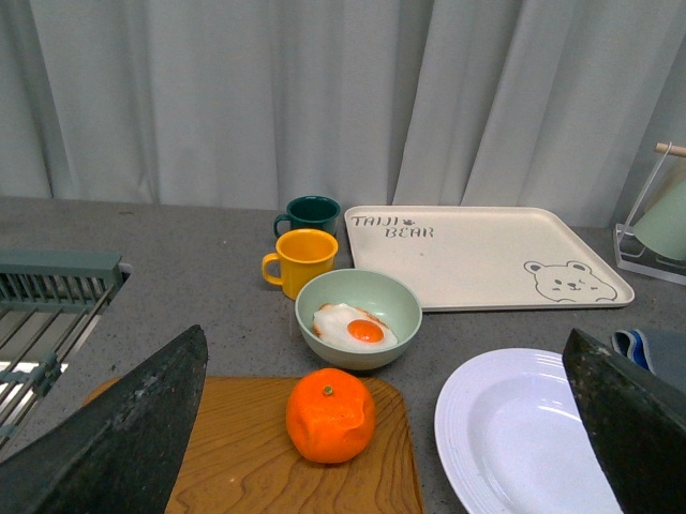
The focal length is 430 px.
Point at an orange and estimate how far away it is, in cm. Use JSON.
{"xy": [329, 409], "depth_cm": 33.1}
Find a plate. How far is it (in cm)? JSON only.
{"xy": [463, 257], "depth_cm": 64.9}
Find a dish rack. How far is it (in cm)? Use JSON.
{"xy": [56, 291], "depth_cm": 60.4}
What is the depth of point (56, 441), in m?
0.063
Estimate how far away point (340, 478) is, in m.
0.345
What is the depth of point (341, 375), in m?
0.362
